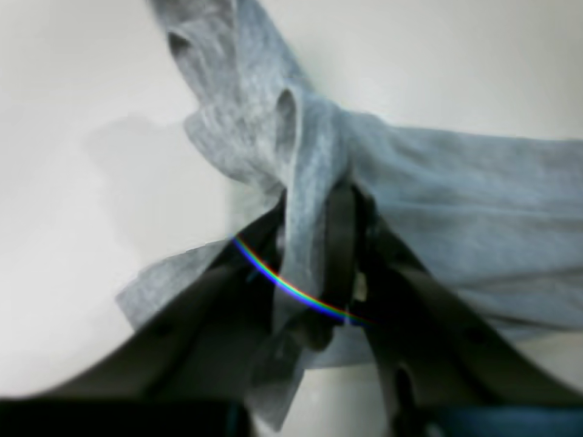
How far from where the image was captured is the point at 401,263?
82 millimetres

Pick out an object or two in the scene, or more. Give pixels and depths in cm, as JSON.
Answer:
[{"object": "T-shirt", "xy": [511, 225], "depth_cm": 16.3}]

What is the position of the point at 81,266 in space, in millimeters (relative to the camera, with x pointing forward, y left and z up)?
(185, 109, -25)

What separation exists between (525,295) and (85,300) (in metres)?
0.231

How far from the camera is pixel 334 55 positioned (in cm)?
22.0

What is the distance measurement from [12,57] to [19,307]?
12.7 centimetres

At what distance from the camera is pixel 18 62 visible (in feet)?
0.603

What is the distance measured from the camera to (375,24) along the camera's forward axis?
22.8cm

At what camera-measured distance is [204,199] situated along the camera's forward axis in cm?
20.0

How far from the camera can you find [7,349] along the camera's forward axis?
0.176 m

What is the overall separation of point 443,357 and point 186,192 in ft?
0.559

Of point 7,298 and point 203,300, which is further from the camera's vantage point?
point 7,298

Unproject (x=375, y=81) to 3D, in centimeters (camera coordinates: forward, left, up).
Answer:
(22.6, -5.8, 9.6)

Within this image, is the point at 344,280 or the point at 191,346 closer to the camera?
the point at 191,346

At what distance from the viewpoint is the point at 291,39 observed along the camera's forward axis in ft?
0.699

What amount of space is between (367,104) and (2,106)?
0.203m

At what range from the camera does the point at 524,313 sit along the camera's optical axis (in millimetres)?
158

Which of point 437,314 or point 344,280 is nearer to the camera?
point 437,314
